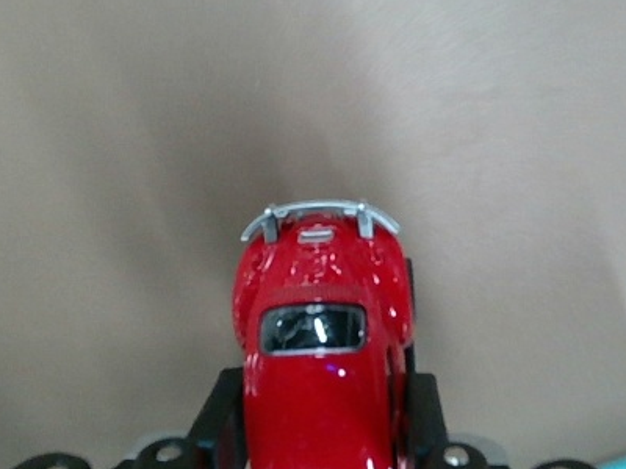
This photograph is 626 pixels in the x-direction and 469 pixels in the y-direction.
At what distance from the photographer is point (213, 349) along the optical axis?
0.828 feet

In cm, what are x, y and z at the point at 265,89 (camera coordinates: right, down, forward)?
(-1.7, -5.4, 22.3)

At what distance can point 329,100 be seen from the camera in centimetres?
22.3

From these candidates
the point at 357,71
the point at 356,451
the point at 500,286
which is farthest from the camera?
the point at 500,286

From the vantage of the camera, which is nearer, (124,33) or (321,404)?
(321,404)

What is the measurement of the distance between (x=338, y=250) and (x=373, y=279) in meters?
0.011

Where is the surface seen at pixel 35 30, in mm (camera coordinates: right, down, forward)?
(-99, -74, 222)

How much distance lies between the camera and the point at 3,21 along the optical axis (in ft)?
0.726

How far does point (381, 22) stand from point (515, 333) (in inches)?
5.32

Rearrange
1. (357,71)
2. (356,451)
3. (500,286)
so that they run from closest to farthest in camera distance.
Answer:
(356,451)
(357,71)
(500,286)

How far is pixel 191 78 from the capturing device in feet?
0.733

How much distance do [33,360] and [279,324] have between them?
0.160 m

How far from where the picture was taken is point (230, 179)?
0.764ft

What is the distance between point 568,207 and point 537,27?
7.1 cm

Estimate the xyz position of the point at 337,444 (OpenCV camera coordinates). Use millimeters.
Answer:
(6, 45, 134)

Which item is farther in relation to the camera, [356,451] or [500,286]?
[500,286]

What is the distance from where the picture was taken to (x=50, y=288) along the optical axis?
0.816 feet

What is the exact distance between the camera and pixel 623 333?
243 mm

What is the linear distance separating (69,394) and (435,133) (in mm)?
181

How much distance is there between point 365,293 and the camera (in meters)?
0.144

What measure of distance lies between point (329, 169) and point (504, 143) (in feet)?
0.222

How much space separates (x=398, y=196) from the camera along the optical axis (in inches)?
9.12

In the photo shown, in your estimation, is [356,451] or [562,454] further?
[562,454]
